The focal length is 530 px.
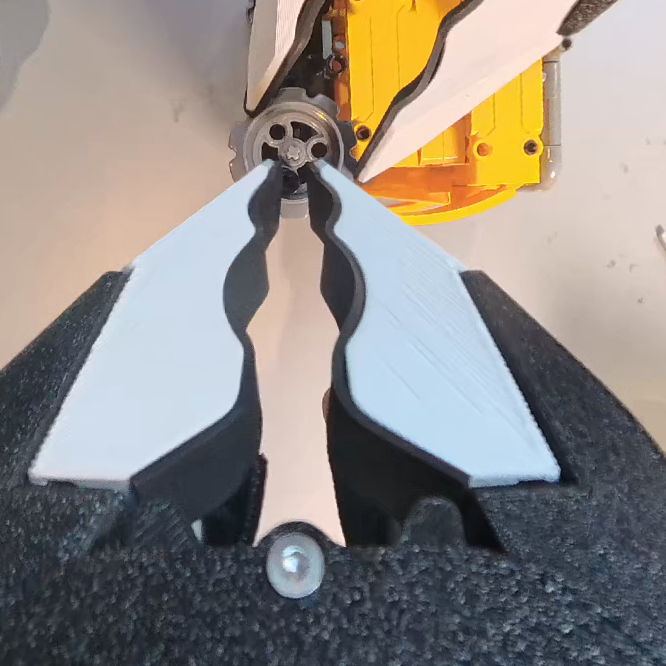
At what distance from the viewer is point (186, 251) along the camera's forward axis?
3.85 inches

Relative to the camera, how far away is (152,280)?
0.091 m

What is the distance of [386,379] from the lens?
79 mm

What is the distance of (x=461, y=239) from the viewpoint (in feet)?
0.968

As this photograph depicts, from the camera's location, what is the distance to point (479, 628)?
0.055 metres

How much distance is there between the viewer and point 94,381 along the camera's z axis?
2.98 inches

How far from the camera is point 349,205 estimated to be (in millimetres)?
112
